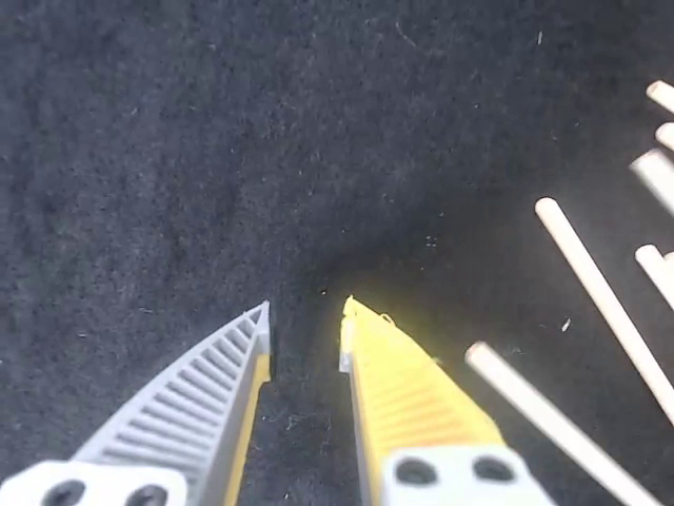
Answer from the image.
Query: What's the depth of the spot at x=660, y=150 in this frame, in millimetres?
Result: The spot at x=660, y=150 sits about 130 mm away.
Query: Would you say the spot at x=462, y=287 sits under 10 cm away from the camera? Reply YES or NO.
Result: NO
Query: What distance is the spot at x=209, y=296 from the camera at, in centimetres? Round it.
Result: It's about 13 cm away.
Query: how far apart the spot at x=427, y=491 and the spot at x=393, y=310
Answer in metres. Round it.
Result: Roughly 0.07 m.
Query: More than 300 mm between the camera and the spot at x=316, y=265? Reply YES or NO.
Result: NO
